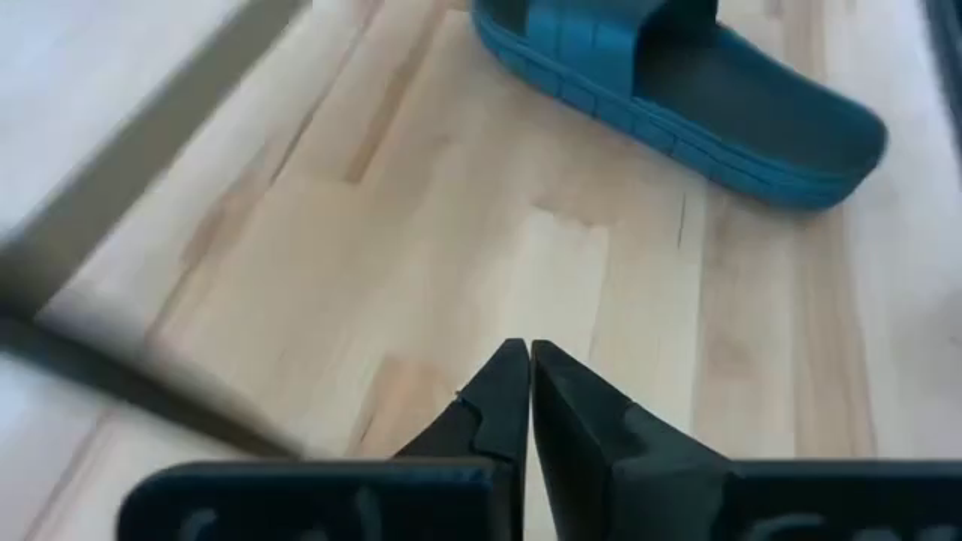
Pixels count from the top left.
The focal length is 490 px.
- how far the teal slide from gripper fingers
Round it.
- 19 cm.
